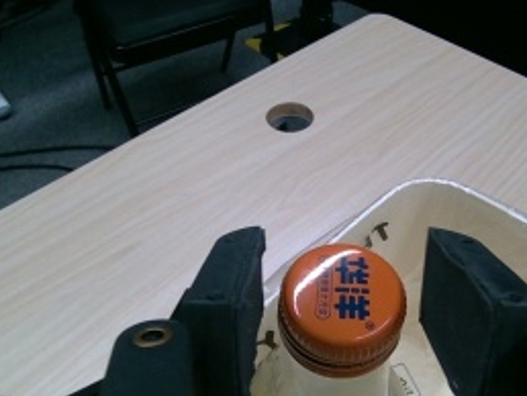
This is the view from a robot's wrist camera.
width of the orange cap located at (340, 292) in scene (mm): 25
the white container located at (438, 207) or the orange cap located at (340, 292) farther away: white container
